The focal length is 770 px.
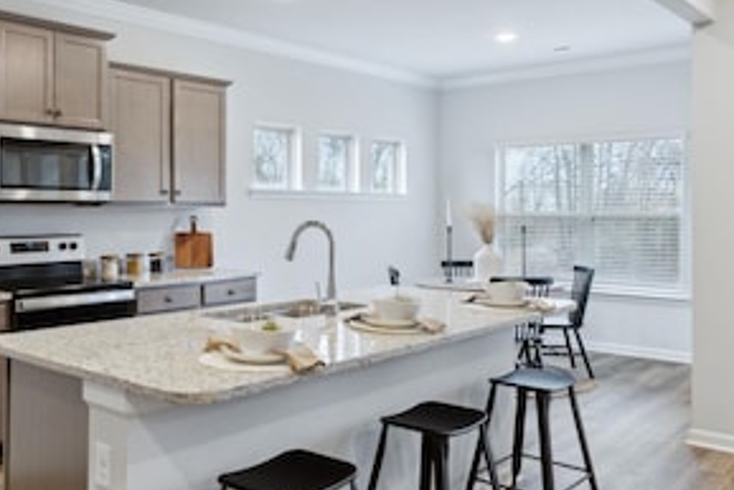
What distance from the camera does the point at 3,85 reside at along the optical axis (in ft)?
13.1

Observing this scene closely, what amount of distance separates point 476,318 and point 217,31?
357 centimetres

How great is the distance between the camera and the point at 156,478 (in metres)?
2.07

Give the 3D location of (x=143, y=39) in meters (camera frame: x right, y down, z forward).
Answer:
(-1.59, -1.45, 5.24)

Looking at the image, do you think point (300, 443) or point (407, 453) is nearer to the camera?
point (300, 443)

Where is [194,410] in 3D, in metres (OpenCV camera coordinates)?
(-0.50, 0.47, 2.18)

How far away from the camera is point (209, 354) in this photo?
2.26m

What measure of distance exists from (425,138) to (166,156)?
3688 mm

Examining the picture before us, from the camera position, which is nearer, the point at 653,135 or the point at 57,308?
the point at 57,308

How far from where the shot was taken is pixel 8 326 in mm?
3798

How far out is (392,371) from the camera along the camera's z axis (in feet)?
9.88

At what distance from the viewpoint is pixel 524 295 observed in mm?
3588

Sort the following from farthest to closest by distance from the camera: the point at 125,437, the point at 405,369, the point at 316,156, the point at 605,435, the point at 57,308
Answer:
the point at 316,156 > the point at 605,435 > the point at 57,308 > the point at 405,369 > the point at 125,437

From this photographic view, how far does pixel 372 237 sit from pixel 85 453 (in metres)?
5.39

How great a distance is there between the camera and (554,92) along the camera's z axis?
756cm

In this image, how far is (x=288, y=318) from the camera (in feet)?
10.5

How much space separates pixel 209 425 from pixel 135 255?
3138mm

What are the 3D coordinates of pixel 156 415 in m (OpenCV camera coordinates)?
(-0.58, 0.46, 2.05)

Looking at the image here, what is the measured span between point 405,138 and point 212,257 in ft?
9.83

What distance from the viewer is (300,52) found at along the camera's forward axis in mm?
6526

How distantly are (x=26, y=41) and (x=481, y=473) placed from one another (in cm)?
327

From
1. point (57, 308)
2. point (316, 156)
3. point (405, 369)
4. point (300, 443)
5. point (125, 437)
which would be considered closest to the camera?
point (125, 437)
